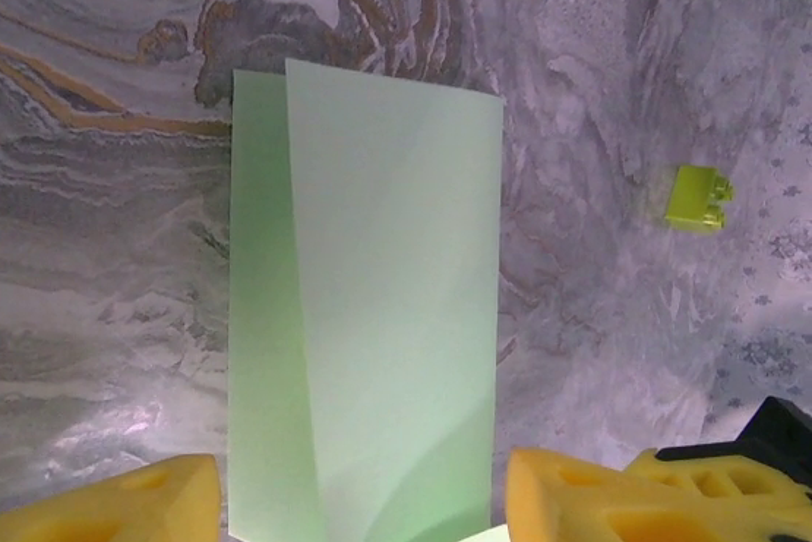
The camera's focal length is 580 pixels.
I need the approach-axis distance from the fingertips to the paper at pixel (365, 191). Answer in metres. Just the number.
0.044

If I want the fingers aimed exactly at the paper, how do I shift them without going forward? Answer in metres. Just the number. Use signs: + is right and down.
(0.001, -0.035)

